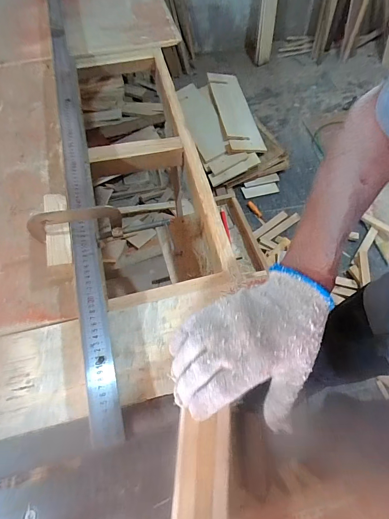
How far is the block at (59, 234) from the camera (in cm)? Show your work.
Edge pixels: (53, 193), (59, 265)
Actual span ≈ 12.6 cm
Span in pixels = √((59 - 53)² + (265 - 193)²) = 72 px
Focal length ≈ 310 px
Depth = focal length · actual span / span in pixels = 310 · 12.6 / 72 = 54.2 cm
